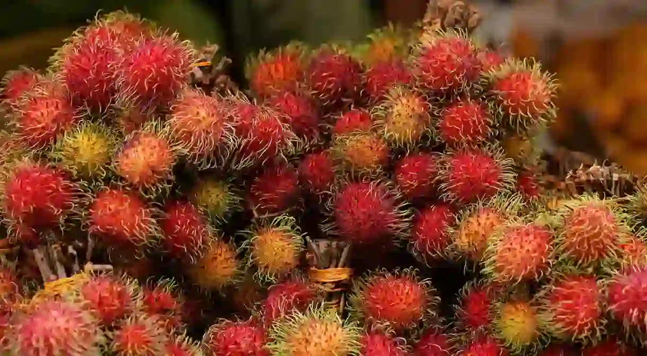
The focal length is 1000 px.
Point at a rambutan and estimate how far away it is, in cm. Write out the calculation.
Position in the image: (394, 300)
Edges: (350, 297), (438, 301)
Apparent size = sqrt((438 - 350)^2 + (301 - 297)^2) = 88 px
Physical size: about 5.8 cm
Depth = focal length * physical size / apparent size = 1000 * 5.8 / 88 = 65.9 cm
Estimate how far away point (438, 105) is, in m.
0.698
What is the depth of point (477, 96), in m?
0.696
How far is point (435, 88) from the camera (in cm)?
69.2
